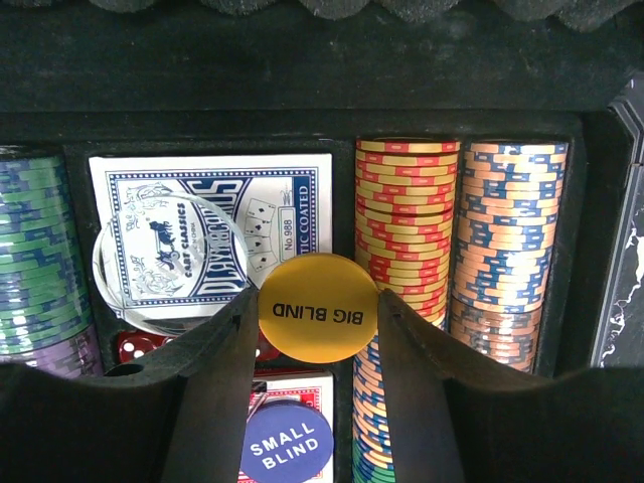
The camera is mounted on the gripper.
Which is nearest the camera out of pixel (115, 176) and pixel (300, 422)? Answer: pixel (115, 176)
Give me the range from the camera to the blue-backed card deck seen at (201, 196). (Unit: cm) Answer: 15.2
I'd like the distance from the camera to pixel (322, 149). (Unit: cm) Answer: 15.4
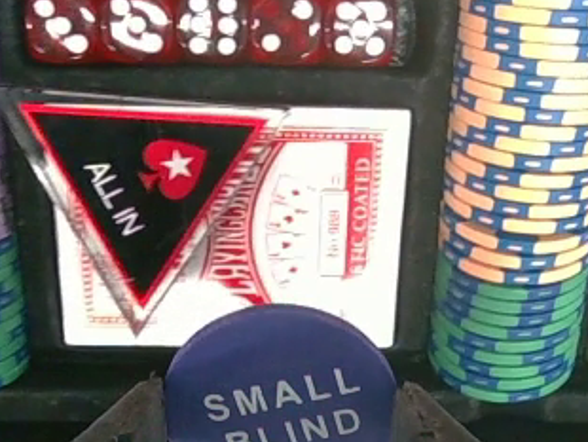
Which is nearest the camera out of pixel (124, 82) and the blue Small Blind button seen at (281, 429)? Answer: blue Small Blind button seen at (281, 429)
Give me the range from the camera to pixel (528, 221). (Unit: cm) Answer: 17.7
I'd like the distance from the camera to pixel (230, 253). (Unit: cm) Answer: 19.7
